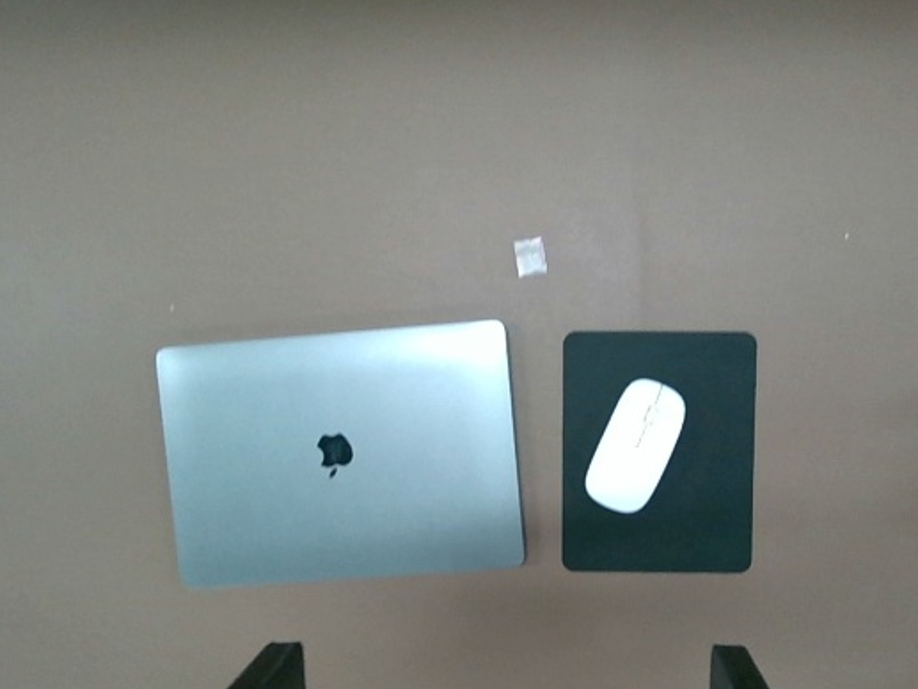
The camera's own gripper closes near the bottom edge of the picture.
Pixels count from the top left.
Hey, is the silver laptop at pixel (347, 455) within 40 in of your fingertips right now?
yes
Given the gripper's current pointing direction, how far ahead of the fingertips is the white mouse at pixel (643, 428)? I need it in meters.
roughly 0.421 m
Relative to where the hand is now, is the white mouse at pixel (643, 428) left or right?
right
